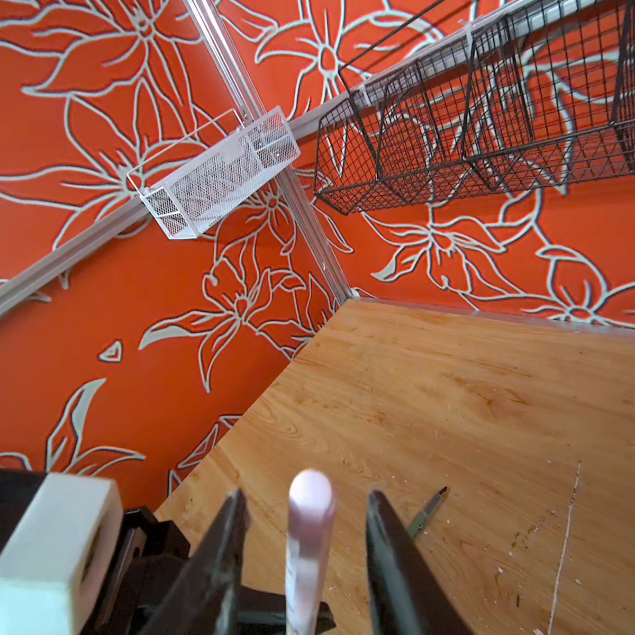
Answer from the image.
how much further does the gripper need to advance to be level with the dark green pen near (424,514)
20.8 cm.
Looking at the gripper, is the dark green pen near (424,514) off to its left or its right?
Right.
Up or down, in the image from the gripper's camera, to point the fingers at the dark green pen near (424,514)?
Down.
